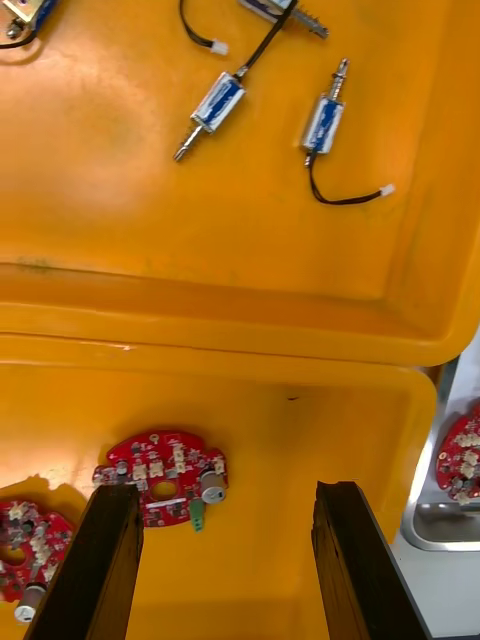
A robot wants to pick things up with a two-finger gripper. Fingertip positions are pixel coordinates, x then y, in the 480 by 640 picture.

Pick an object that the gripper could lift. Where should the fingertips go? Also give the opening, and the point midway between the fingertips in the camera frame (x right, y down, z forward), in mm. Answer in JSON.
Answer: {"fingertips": [[281, 129], [348, 136]], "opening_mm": 42, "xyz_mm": [51, -106, 234]}

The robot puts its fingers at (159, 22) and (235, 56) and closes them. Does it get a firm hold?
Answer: No

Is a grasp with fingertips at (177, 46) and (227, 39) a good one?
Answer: No

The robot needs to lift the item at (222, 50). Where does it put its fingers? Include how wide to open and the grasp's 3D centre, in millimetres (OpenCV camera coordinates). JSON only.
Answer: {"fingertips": [[189, 67], [215, 17]], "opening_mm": 29, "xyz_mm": [-15, -147, 214]}

